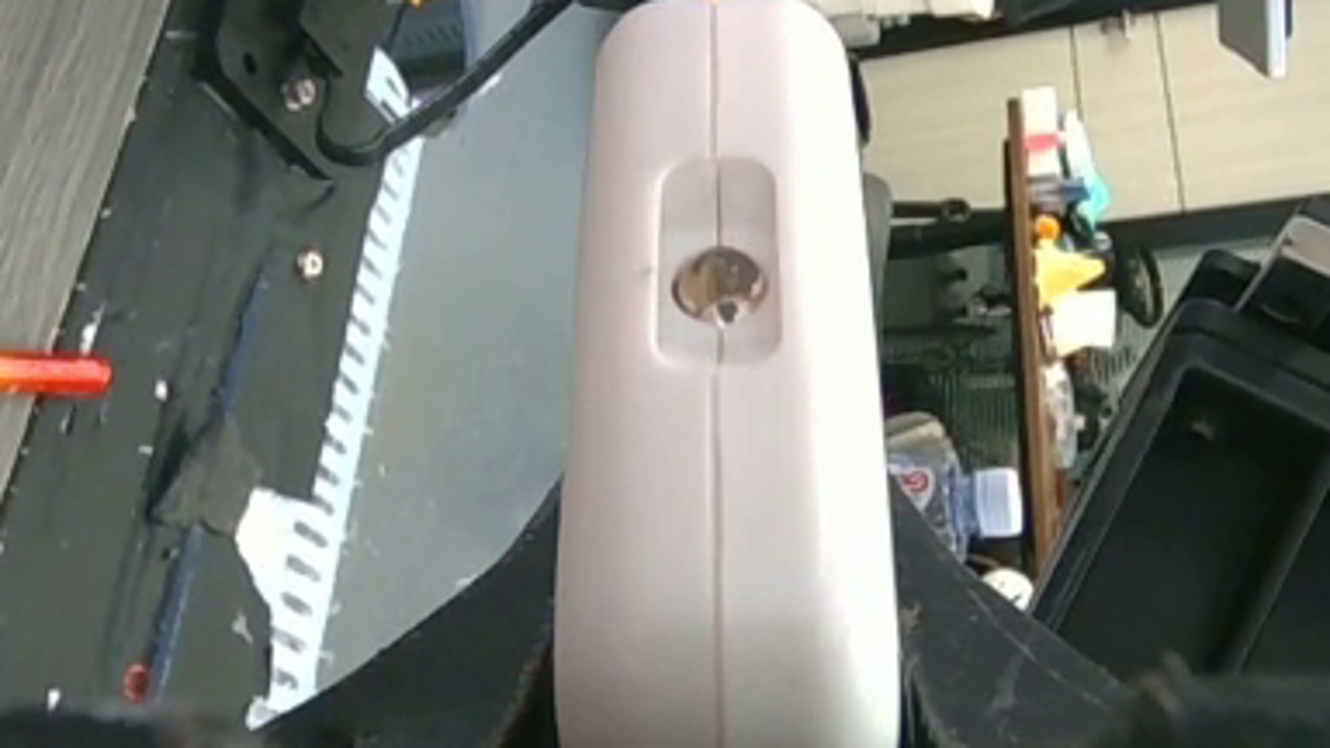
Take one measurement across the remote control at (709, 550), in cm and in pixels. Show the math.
True span: about 1.7 cm
Edges: (559, 550), (891, 550)
Apparent span = 891 - 559 = 332 px
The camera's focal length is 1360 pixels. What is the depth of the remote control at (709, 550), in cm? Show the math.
Distance from the camera = focal length * true span / apparent span = 1360 * 1.7 / 332 = 7.0 cm
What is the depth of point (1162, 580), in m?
0.172
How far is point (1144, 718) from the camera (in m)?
0.034
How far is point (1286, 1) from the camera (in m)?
0.995
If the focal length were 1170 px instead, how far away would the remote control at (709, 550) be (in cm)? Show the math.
Distance from the camera = focal length * true span / apparent span = 1170 * 1.7 / 332 = 6.0 cm
